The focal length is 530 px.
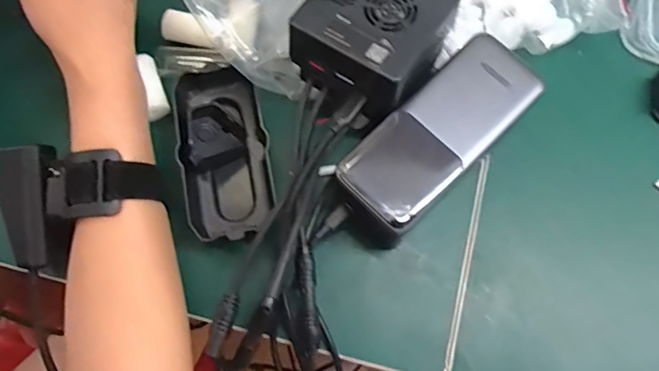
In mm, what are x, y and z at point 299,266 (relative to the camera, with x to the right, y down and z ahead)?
(-17, 46, 295)

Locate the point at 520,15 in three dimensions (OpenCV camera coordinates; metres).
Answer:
(0.130, -0.116, 0.358)

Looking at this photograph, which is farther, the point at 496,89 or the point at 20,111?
the point at 20,111

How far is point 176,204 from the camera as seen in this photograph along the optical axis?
312 millimetres

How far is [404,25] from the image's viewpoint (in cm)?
29.1

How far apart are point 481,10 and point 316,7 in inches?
5.13

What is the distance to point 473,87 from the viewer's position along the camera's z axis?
0.306 meters

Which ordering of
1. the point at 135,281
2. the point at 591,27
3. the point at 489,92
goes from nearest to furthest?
the point at 135,281, the point at 489,92, the point at 591,27

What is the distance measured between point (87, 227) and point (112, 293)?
1.44 inches

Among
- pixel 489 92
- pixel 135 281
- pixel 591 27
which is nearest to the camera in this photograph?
pixel 135 281

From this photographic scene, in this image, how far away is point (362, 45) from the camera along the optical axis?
0.940 feet

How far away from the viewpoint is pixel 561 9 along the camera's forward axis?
14.27 inches

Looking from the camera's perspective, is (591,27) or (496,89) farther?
(591,27)

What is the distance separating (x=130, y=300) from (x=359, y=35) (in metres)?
0.186

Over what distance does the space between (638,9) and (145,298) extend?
1.212 feet

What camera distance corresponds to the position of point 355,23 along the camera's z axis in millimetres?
293

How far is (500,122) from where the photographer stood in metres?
0.303

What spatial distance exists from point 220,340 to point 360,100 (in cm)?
15.3

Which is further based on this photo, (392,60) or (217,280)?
(217,280)

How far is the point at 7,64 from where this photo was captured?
36.3 centimetres

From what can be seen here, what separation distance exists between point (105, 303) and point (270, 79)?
0.557ft

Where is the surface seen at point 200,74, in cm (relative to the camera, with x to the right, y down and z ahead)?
(-8.3, -7.2, 33.8)

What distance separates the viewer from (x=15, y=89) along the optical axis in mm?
356
